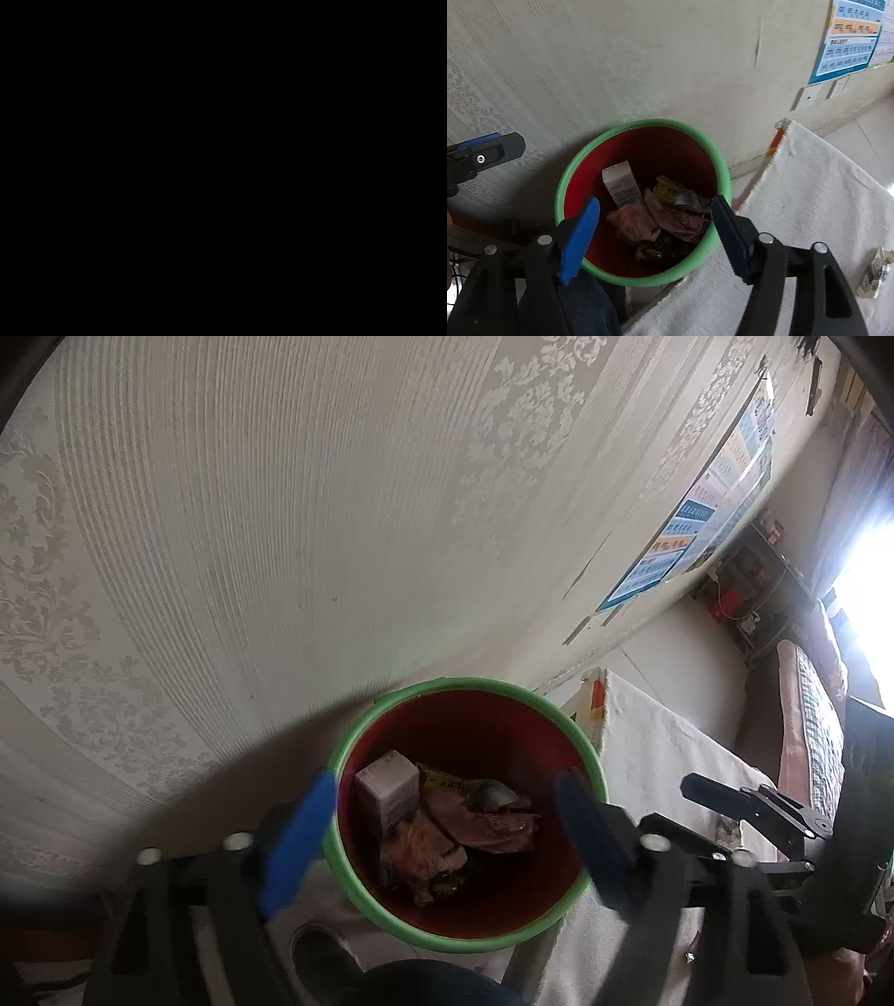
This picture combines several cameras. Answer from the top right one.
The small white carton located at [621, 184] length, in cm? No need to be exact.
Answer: 7 centimeters
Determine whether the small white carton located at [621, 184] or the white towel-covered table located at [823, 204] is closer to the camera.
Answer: the white towel-covered table
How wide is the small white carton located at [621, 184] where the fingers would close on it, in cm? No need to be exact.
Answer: 5 centimeters
